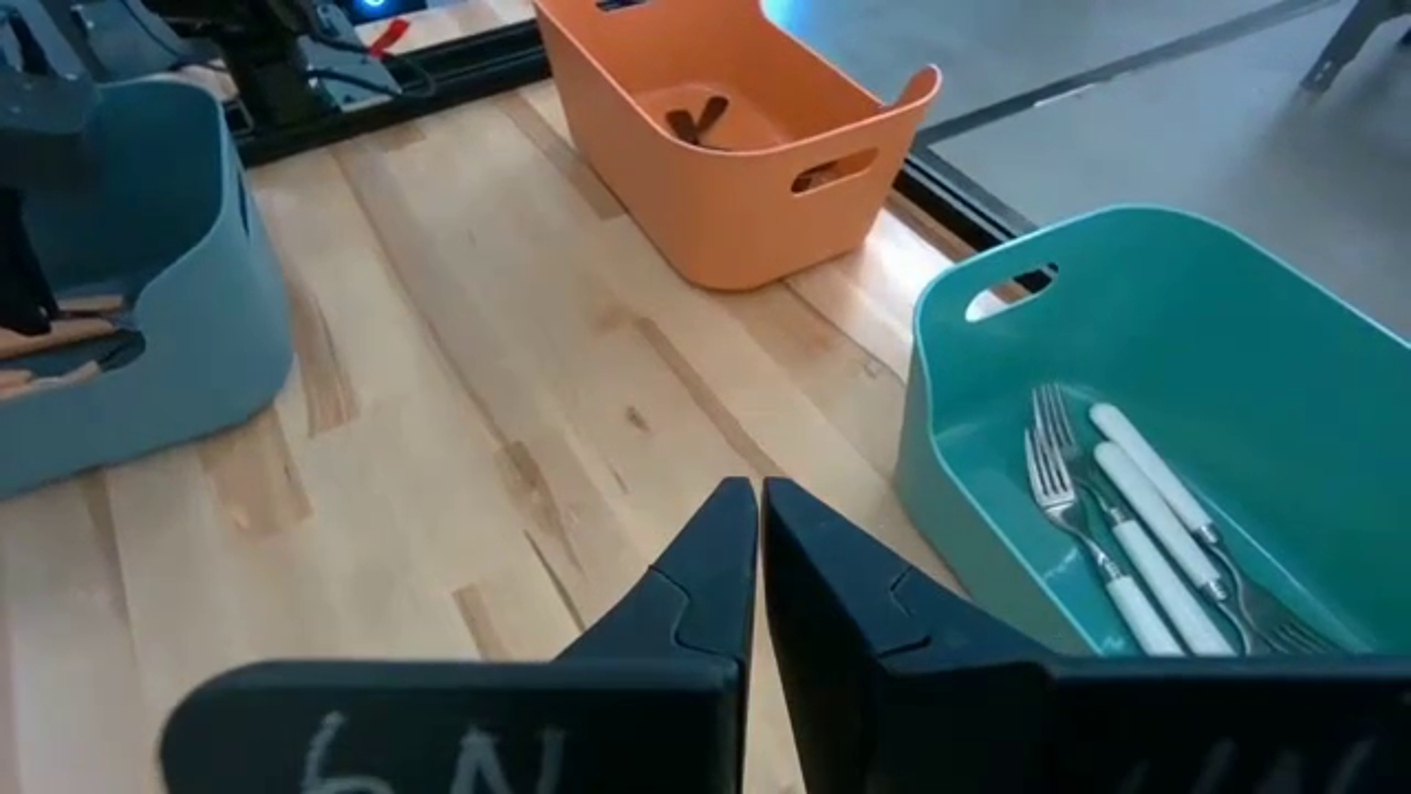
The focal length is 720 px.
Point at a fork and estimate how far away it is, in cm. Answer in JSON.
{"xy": [1050, 484], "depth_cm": 38.0}
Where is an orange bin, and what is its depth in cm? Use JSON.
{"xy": [757, 199], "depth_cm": 39.9}
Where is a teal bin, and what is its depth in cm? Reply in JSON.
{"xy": [1178, 329], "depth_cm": 37.3}
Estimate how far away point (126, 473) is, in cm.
38.3
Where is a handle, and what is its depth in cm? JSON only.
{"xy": [1110, 420], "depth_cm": 40.3}
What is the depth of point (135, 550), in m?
0.355
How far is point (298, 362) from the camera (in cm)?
43.2
